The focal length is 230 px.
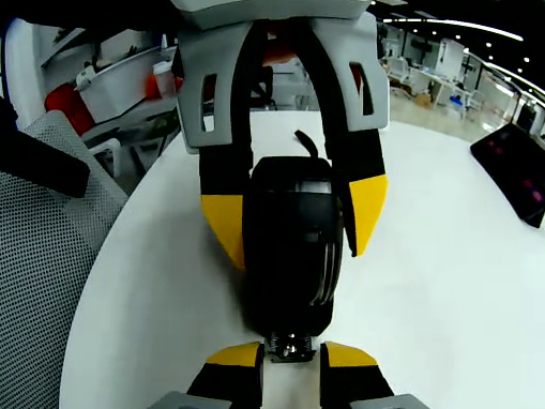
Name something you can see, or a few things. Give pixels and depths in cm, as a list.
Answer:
- end hook (291,346): 10.9 cm

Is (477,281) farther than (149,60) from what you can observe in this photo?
No

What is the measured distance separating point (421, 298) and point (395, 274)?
2.8 centimetres

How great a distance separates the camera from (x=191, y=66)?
0.299ft

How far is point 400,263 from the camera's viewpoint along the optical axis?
0.505 feet

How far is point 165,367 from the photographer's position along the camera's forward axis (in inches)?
4.14

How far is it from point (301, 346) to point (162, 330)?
0.309 ft

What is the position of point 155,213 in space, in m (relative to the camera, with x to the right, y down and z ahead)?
(-0.121, 0.006, 0.213)

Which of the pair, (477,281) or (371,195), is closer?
(371,195)

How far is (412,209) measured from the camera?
19.9 centimetres

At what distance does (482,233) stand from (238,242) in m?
0.25

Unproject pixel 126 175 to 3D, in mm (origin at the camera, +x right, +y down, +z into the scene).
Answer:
(-945, -217, 1252)

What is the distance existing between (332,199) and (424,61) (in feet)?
18.51

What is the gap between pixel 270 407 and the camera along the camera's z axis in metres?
0.09

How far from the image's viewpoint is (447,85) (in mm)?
2631

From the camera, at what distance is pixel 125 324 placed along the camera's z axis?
0.410 ft

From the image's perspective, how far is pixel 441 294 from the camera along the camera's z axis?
129mm

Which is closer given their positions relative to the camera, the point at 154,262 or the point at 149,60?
the point at 154,262
